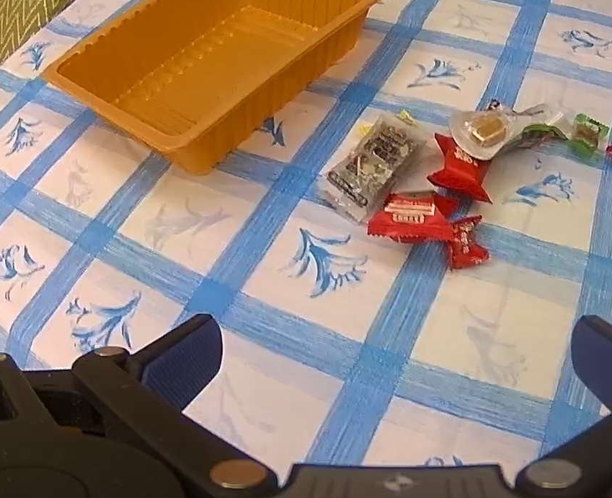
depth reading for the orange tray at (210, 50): 20.7 inches
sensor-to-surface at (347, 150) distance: 16.3 inches
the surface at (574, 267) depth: 12.7 inches
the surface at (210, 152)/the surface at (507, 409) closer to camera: the surface at (507, 409)
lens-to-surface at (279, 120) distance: 17.5 inches
